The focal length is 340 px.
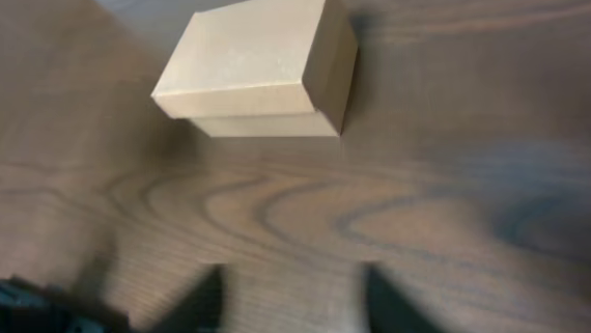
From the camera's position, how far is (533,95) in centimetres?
30.3

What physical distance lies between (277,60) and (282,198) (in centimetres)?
14.9

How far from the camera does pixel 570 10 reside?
0.320 m

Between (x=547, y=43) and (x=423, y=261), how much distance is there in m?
0.239

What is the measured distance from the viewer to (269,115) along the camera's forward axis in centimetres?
36.9

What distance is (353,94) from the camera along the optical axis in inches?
15.43

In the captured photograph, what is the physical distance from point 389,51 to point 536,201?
22.2cm

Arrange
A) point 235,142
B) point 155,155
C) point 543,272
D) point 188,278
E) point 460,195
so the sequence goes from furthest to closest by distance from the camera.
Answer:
point 155,155
point 235,142
point 188,278
point 460,195
point 543,272

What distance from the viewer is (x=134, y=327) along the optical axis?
39.4cm

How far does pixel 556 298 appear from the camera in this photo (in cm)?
24.1

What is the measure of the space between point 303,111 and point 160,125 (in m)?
0.311

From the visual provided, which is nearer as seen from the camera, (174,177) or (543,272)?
(543,272)

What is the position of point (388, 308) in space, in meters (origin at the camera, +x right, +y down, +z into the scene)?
(0.019, 0.030, 0.071)

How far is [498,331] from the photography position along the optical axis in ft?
0.812

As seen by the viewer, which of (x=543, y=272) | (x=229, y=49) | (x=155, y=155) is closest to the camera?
(x=543, y=272)

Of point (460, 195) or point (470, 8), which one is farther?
point (470, 8)

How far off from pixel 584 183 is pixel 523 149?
4.8cm

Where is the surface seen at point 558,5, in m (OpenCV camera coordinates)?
(0.257, -0.158, 0.328)

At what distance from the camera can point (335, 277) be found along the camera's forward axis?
31.6 cm

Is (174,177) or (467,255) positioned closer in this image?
(467,255)

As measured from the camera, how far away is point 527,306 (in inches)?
9.67

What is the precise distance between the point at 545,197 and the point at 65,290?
0.587 meters

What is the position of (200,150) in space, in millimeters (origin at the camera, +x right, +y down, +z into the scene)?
(-133, -22, 469)
